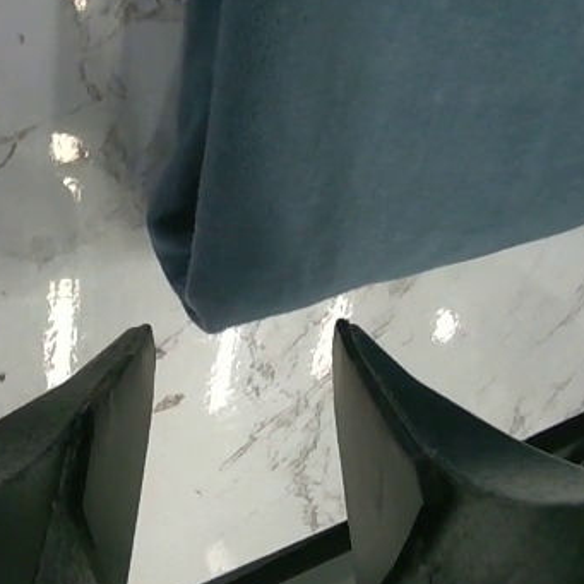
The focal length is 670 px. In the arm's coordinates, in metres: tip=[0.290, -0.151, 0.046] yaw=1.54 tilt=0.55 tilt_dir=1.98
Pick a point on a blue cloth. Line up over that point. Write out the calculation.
Blue cloth: at (464, 50)
Spot straight below the gripper: (219, 310)
Offset right in the image ≈ 0.068 m
Offset up in the image ≈ 0.049 m
Image right, in the arm's axes = (cos(yaw), sin(yaw)) = (cos(1.54), sin(1.54)) = (0.031, 1.000)
Image up, in the arm's axes = (-sin(yaw), cos(yaw)) = (-1.000, 0.031)
Move = offset right * image right + offset up * image up = 0.068 * (0.031, 1.000) + 0.049 * (-1.000, 0.031) = (-0.047, 0.070) m
Target = tip + move = (0.290, -0.151) + (-0.047, 0.070) = (0.243, -0.081) m
Length of the move = sqrt((-0.047)^2 + 0.070^2) = 0.084 m
Lined up before the move (within 0.02 m)? 0.084 >= 0.02, so no
